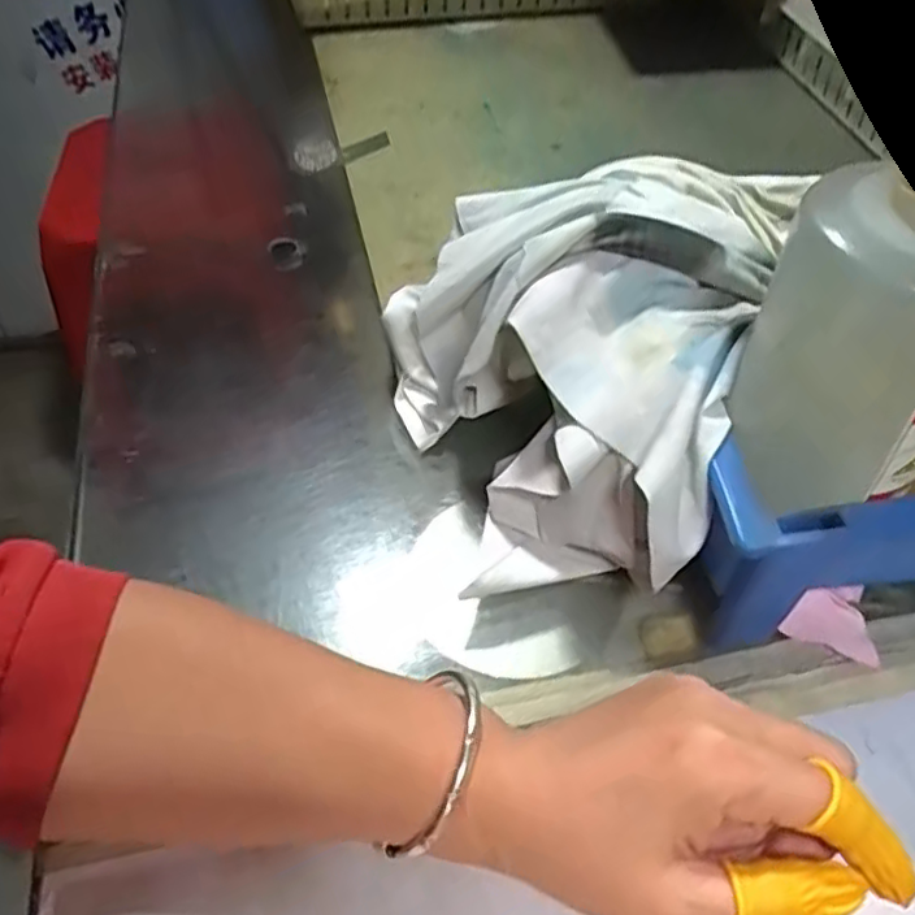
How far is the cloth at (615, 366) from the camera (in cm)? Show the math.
Endpoints: (648, 155), (651, 590)
Real size: about 18.5 cm
Size in the image = sqrt((651 - 648)^2 + (590 - 155)^2) = 435 px
Focal length: about 800 px
Distance = focal length * real size / size in the image = 800 * 18.5 / 435 = 34.0 cm
